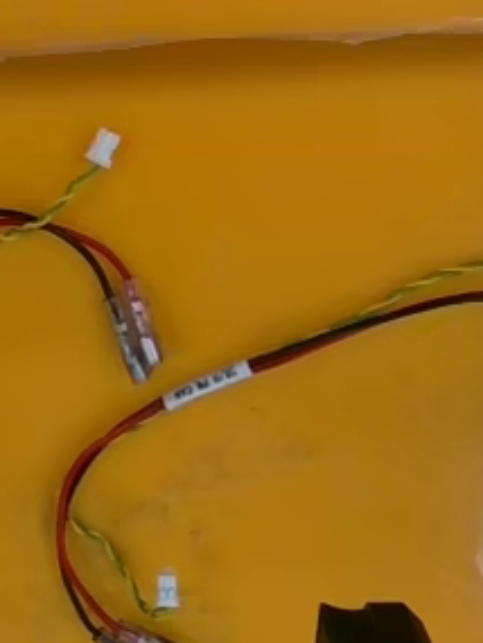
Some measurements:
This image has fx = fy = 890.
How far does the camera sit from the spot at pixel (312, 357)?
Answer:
~0.235 m
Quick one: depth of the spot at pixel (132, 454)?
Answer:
~0.240 m
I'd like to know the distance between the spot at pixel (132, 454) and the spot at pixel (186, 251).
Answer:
~0.058 m
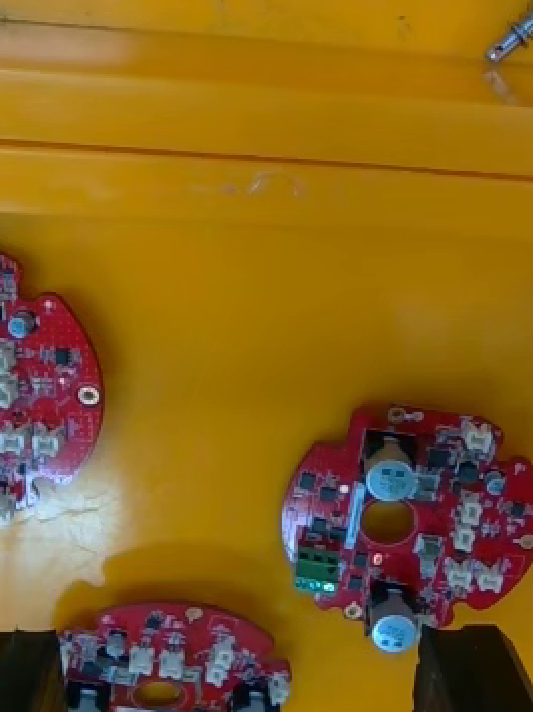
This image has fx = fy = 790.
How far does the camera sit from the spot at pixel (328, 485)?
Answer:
~0.282 m
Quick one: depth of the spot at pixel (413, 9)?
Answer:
~0.217 m
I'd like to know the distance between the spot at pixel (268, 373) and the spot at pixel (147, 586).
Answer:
~0.098 m
